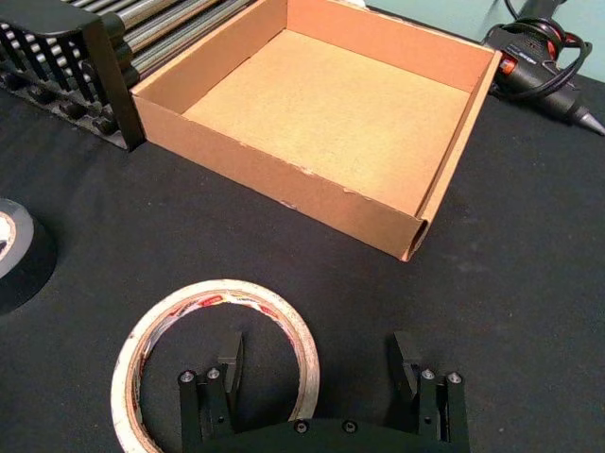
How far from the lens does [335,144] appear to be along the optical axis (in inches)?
10.72

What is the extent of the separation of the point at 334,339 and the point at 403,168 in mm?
135

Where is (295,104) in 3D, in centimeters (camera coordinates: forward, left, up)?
(29.7, 0.8, 10.2)

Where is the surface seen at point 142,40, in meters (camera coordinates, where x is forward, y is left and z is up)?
(0.230, 0.102, 0.120)

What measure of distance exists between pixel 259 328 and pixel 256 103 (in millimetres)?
185

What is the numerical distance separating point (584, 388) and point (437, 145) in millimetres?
176

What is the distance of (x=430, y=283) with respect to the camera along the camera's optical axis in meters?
0.212

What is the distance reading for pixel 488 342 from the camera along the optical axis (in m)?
0.194

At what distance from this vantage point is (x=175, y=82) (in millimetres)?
261

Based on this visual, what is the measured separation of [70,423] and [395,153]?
0.246 meters

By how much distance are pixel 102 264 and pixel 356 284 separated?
0.467 feet

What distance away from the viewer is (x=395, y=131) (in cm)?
28.5

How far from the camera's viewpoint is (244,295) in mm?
197

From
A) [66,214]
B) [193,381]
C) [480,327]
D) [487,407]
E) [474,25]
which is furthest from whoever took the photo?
[474,25]

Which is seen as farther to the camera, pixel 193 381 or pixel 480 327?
pixel 480 327

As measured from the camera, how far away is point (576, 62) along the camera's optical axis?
287 mm

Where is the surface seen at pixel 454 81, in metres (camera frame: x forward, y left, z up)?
(0.323, -0.130, 0.132)

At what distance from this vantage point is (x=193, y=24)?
0.267 m

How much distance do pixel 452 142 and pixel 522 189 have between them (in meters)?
0.061

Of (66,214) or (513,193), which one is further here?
(513,193)

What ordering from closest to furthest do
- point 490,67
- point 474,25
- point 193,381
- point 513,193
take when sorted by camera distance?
point 193,381 < point 513,193 < point 490,67 < point 474,25

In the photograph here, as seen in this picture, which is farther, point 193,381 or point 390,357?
point 390,357

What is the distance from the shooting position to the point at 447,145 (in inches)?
10.98
